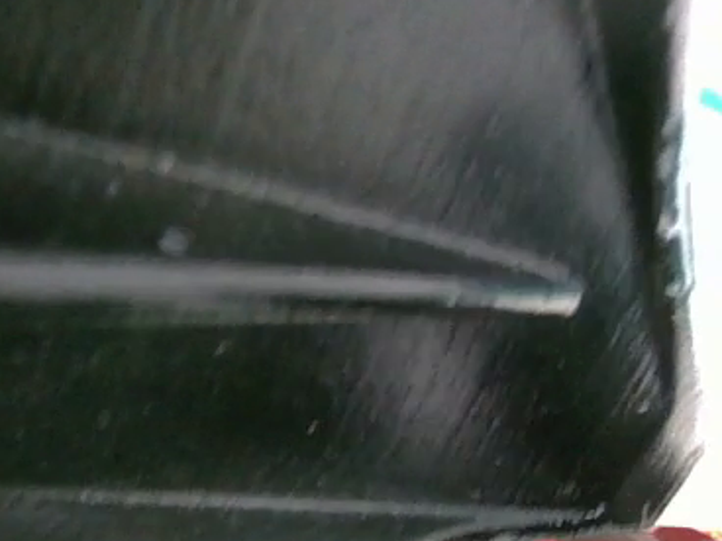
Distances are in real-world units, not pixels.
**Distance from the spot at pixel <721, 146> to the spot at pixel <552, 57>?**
17.8cm or so.

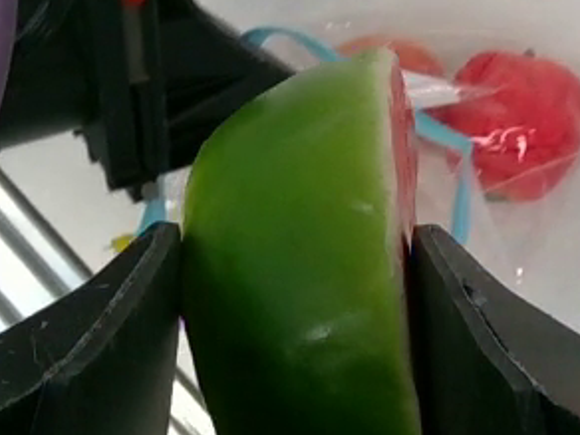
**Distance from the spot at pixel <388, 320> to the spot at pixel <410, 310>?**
1.3cm or so.

